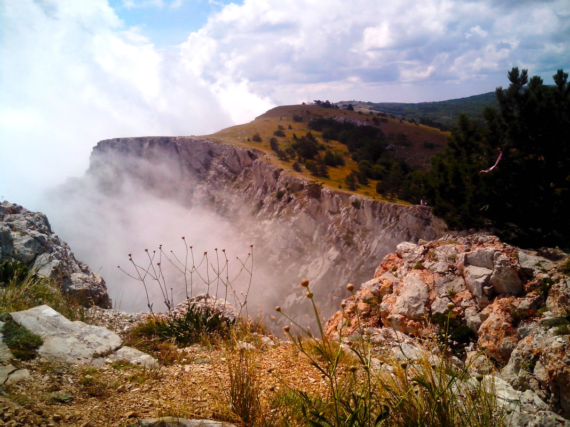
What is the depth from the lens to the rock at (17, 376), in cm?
291.4
